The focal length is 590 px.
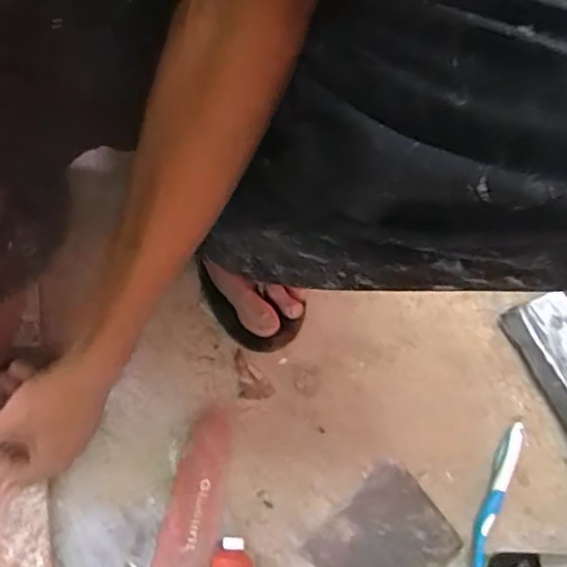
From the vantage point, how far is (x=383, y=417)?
1.927 feet

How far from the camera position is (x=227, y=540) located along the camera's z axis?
0.496 m

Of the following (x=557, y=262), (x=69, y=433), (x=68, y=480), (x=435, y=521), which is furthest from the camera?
(x=435, y=521)

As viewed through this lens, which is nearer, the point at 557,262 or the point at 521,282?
the point at 557,262

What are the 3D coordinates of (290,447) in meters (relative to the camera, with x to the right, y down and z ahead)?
(0.002, 0.155, 0.559)

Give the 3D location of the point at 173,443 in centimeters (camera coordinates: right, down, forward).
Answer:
(-10.7, 15.1, 54.0)

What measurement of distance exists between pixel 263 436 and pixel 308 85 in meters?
0.344

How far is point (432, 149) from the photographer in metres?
0.274

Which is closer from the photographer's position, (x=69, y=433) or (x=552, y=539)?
(x=69, y=433)

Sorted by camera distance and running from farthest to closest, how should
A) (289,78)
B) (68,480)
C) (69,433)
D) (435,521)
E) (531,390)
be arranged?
(531,390)
(435,521)
(68,480)
(69,433)
(289,78)

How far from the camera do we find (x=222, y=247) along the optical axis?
0.526 m

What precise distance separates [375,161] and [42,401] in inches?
11.34

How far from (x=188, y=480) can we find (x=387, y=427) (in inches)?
7.79

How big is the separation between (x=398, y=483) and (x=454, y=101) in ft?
1.296

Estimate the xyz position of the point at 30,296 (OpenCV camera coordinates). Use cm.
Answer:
(-25.2, 1.3, 54.5)

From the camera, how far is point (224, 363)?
577 mm

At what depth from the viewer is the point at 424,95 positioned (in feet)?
0.946

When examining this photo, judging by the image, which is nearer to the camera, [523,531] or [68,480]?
[68,480]

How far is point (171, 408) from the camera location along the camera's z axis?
0.551 m

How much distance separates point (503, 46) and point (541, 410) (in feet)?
1.479

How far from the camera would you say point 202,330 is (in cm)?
58.5

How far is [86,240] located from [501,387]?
450 millimetres

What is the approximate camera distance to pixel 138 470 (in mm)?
523
